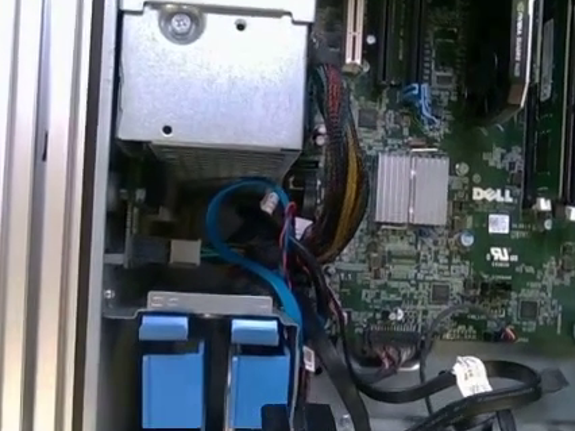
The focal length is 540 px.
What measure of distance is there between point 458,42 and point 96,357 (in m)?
0.29

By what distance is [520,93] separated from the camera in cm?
27.6

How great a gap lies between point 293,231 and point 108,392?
111 mm

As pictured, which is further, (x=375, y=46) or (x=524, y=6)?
(x=375, y=46)

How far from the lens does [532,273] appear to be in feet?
1.12

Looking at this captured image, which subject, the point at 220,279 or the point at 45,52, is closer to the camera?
the point at 220,279

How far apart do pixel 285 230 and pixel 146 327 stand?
0.265 feet

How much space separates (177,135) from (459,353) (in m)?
0.25

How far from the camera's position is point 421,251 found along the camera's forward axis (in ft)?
1.10

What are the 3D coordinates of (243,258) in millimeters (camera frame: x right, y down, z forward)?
(-21, 20, 248)

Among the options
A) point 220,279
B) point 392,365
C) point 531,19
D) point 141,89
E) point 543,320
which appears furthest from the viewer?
point 543,320

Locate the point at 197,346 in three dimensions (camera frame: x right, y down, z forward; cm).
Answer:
(-3.2, 4.7, 18.6)

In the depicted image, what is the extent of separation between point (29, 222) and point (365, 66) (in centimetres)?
23.1

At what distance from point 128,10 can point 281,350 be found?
0.416ft

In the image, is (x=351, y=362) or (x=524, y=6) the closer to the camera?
(x=524, y=6)

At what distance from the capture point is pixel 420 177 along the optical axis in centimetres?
32.7

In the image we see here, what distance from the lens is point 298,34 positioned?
186 millimetres

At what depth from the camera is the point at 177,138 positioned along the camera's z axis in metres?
0.18

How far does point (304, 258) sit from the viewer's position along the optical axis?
0.25 m

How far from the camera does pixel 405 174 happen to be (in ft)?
1.07

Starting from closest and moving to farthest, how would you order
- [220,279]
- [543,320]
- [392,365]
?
[220,279]
[392,365]
[543,320]

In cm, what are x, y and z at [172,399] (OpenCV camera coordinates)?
(-4.0, 6.4, 18.0)

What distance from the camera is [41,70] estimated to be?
339mm
